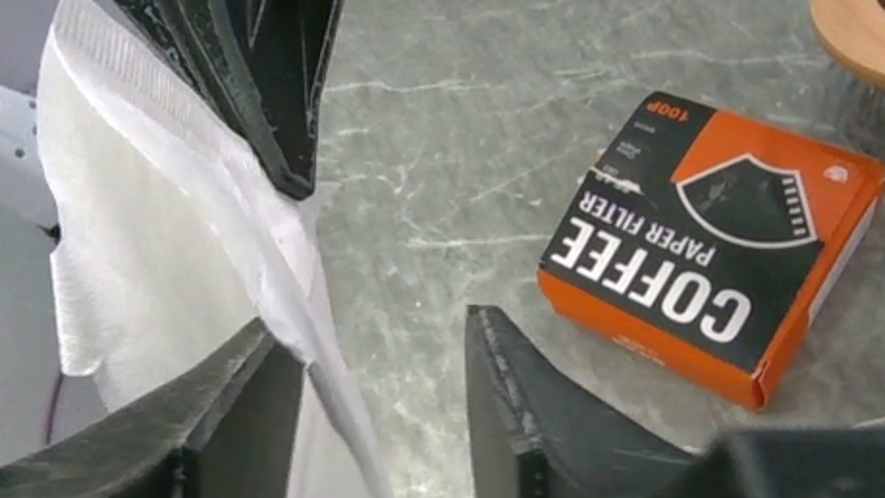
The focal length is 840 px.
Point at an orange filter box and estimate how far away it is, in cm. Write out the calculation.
Location: (722, 211)
Edge pixels: (588, 172), (826, 291)
Size in pixels = √((826 - 588)² + (291 - 172)²) = 266 px
Physical size ≈ 13.8 cm
Depth = focal length · physical size / size in pixels = 840 · 13.8 / 266 = 43.6 cm
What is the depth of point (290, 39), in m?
0.22
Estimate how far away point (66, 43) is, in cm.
16.4
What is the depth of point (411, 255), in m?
0.58
